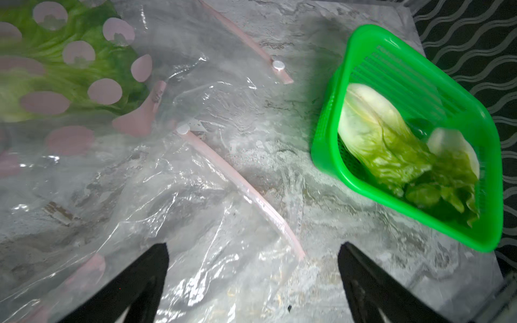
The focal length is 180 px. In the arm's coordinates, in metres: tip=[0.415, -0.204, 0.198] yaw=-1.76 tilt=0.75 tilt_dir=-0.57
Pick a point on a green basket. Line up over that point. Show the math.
Green basket: at (383, 64)
Where the gripper would land: (214, 216)
Error right in the image ≈ 0.297 m
Error up in the image ≈ 0.255 m
Image right, in the arm's axes = (cos(yaw), sin(yaw)) = (cos(-1.76), sin(-1.76)) = (-0.188, -0.982)
Image up, in the arm's axes = (-sin(yaw), cos(yaw)) = (0.982, -0.188)
Move = error right × image right + error up × image up = 0.297 × (-0.188, -0.982) + 0.255 × (0.982, -0.188) = (0.195, -0.340) m
New position = tip + move = (0.415, -0.204) + (0.195, -0.340) = (0.610, -0.544) m
Length of the move = √(0.195² + (-0.340)²) = 0.392 m
Already lined up (within 0.02 m)? 0.392 ≥ 0.02, so no
